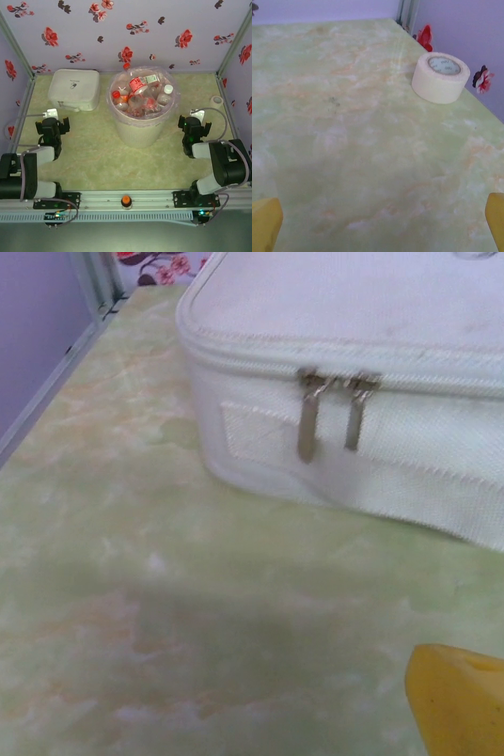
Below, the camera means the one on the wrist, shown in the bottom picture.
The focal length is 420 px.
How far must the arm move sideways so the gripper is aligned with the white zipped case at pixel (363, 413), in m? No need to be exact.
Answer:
That's 0.06 metres right.
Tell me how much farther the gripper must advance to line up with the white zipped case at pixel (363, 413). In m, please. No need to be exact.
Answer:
Roughly 0.08 metres.
